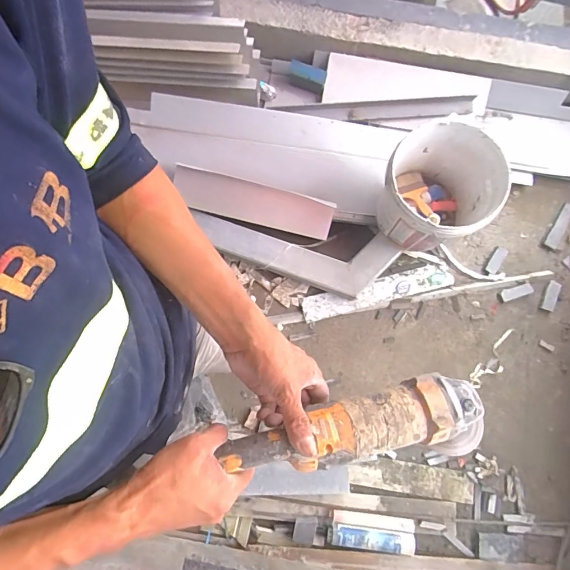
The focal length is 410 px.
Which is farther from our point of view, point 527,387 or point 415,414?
point 527,387

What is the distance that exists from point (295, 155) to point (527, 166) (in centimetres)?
93.8

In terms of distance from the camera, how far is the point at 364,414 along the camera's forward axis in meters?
0.432

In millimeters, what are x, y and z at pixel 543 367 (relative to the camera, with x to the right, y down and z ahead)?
(904, 288, 1416)

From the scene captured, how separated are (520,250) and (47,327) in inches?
65.83

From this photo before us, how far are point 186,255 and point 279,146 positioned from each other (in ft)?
3.750

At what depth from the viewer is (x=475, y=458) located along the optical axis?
132.4cm

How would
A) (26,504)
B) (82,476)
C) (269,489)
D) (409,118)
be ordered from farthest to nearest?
(409,118) → (269,489) → (82,476) → (26,504)

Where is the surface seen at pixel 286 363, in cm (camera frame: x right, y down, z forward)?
(0.1, 8.0, 41.1)

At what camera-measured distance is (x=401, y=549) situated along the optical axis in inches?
47.66

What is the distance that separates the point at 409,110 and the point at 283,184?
562 mm

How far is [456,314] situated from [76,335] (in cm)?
142.6

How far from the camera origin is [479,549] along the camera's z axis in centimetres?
125.5

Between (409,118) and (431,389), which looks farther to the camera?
(409,118)

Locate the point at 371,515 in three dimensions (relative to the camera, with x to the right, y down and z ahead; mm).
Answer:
(268, 715, 1259)

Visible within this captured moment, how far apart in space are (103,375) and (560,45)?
6.419 feet

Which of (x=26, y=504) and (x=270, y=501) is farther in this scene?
(x=270, y=501)

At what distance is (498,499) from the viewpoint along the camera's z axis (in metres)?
1.305

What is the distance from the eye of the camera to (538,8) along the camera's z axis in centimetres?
162.5

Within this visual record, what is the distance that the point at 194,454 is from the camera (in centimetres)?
37.9

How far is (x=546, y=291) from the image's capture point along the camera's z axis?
1.487 m

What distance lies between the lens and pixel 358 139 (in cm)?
147.1

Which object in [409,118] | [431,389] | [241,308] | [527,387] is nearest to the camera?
[241,308]
